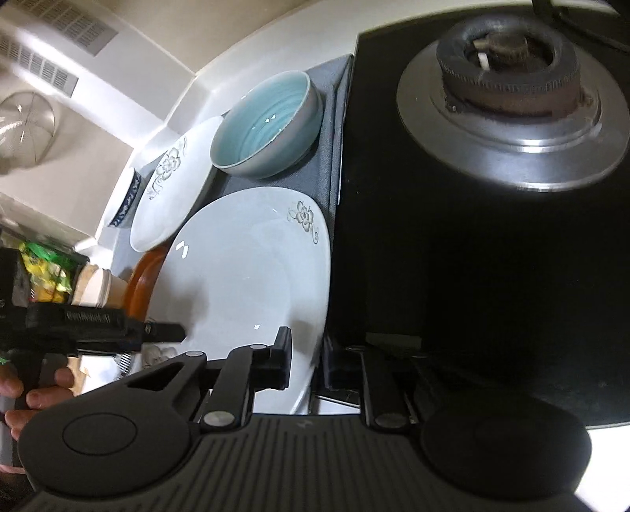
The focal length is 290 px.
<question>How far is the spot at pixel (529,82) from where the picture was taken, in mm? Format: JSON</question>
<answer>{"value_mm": 118}</answer>
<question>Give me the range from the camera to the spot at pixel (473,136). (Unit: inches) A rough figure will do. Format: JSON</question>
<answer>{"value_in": 6}</answer>
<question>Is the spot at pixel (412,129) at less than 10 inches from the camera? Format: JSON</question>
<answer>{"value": true}</answer>
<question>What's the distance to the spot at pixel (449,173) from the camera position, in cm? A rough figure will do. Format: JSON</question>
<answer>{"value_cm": 17}</answer>
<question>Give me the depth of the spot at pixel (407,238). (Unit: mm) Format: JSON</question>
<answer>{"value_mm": 175}</answer>
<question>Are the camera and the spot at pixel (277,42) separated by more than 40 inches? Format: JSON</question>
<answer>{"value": false}</answer>
